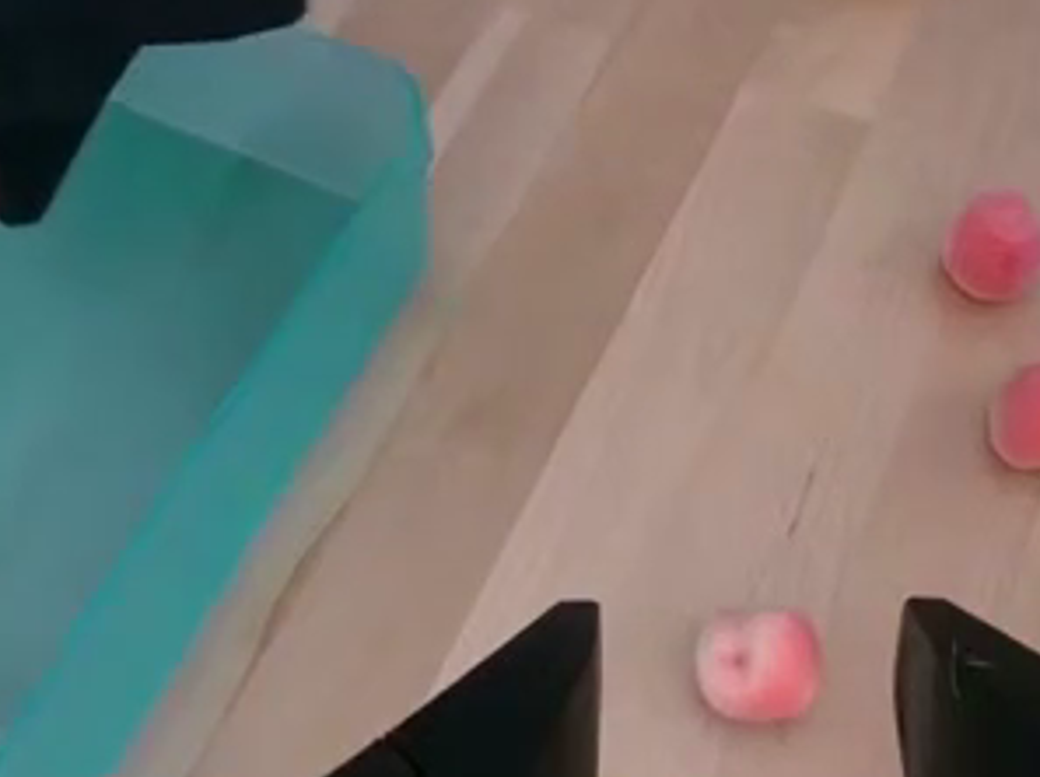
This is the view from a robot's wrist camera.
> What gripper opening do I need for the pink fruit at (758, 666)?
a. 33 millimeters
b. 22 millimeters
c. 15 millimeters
a. 33 millimeters
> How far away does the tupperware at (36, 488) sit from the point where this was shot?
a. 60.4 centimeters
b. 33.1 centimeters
b. 33.1 centimeters
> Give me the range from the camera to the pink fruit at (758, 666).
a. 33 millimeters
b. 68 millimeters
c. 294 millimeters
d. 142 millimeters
c. 294 millimeters
